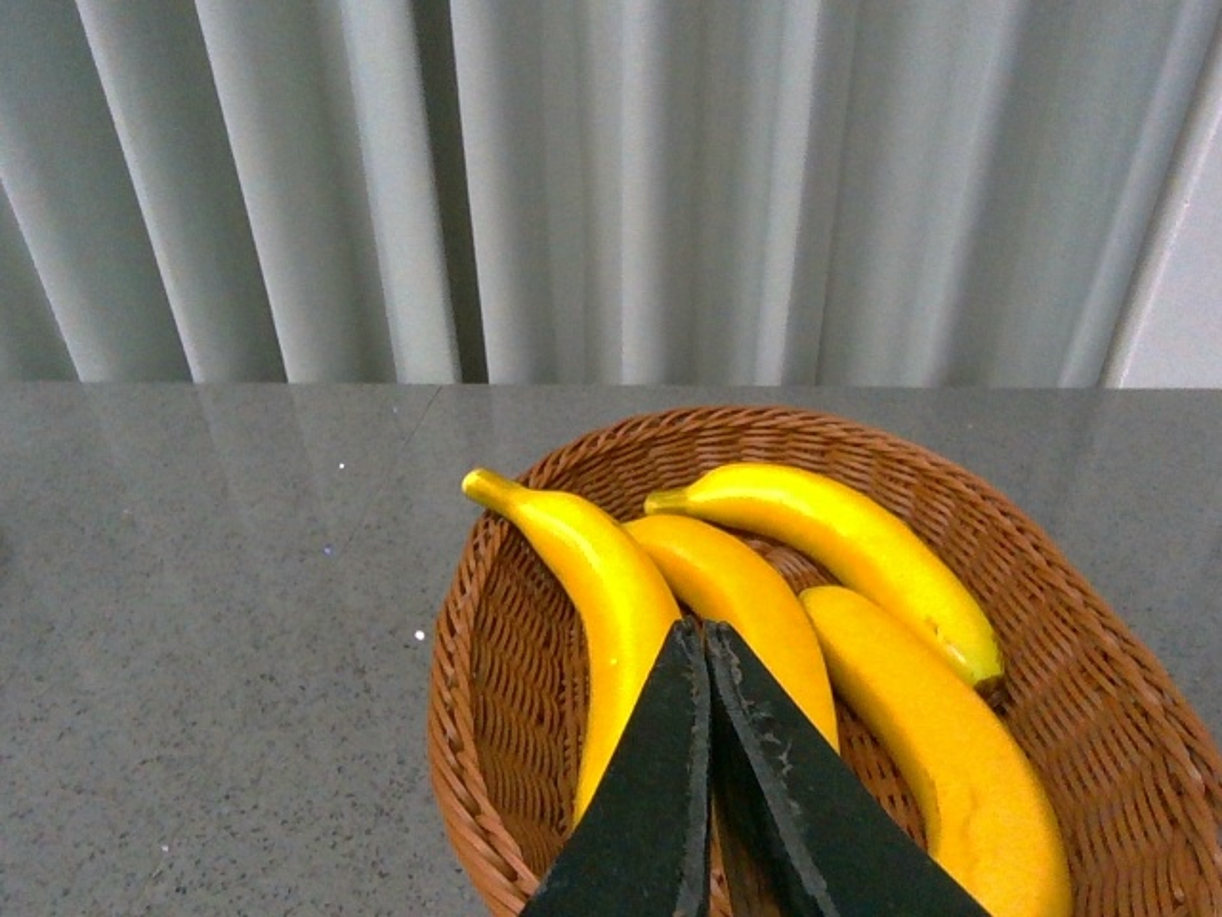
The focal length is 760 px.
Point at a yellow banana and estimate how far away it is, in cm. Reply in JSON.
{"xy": [990, 820], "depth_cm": 23.1}
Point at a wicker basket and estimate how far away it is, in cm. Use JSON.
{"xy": [1121, 753], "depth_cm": 25.7}
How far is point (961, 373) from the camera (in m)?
0.653
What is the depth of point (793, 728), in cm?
7.7
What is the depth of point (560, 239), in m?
0.622
